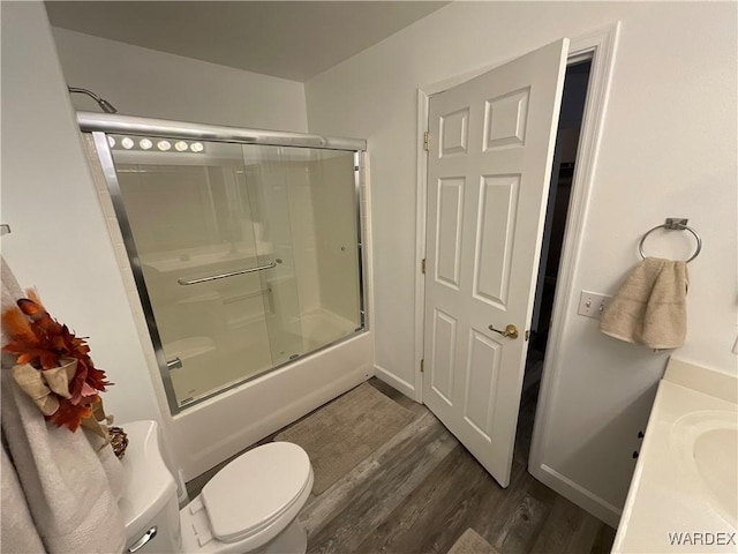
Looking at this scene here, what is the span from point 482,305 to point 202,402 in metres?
1.51

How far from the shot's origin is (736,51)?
794mm

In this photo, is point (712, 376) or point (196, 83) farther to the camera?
point (196, 83)

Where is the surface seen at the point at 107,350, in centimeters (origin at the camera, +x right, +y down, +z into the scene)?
(-99, 28, 111)

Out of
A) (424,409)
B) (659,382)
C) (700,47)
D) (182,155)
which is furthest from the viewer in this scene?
(424,409)

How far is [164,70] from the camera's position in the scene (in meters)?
1.80

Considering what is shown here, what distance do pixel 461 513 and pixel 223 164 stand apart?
2315 millimetres

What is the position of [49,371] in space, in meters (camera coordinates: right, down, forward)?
(-0.52, 0.15, 0.48)

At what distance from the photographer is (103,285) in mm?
1073

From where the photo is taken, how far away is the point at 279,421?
1850 millimetres

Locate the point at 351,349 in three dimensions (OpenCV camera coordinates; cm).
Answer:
(-13, 53, 216)

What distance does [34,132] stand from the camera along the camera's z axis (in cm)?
86

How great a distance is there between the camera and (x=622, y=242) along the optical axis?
1054 millimetres

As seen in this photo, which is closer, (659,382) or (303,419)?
(659,382)

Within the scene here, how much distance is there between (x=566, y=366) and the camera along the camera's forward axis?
1276mm

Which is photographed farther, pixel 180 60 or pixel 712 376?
pixel 180 60

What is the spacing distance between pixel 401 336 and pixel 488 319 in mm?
805

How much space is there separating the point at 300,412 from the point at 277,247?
46.8 inches

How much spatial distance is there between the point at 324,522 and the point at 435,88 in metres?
2.14

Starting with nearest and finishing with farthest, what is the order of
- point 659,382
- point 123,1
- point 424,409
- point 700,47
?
1. point 700,47
2. point 659,382
3. point 123,1
4. point 424,409

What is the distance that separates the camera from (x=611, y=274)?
3.59ft

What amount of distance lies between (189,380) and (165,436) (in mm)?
341

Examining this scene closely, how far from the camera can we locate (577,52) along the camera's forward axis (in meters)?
1.04
